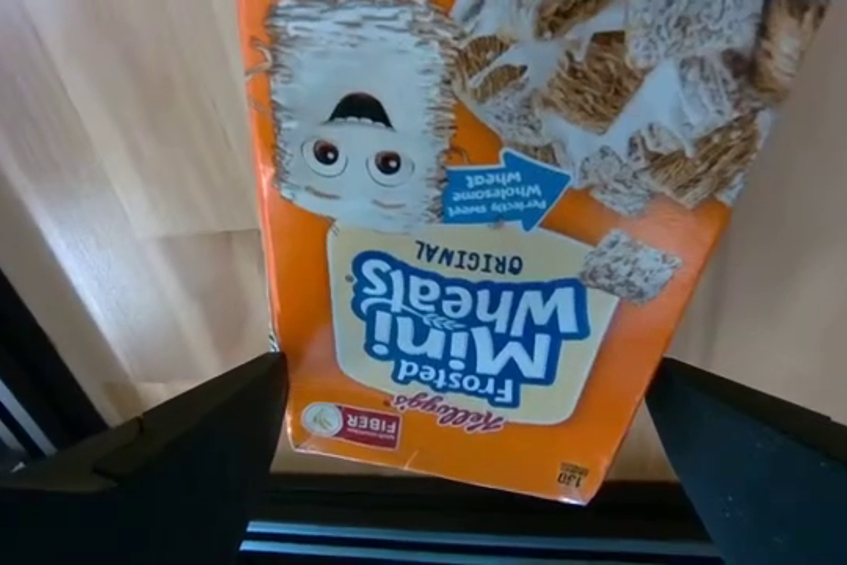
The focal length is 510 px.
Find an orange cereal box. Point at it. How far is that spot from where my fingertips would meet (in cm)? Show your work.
Where the fingertips would meet: pixel (470, 376), depth ≈ 11.0 cm
Orange cereal box: pixel (507, 142), depth ≈ 7.1 cm
Ahead = object depth - fingertip depth = 7.1 - 11.0 = -3.9 cm
Right of the fingertips ≈ 0.2 cm
Down from the fingertips ≈ -3.9 cm
Total distance = √(ahead² + right² + down²) = √((-3.9)² + 0.2² + (-3.9)²) = 5.5 cm
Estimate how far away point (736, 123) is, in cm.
6.4
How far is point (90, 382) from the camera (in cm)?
18.0
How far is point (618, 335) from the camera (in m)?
0.087
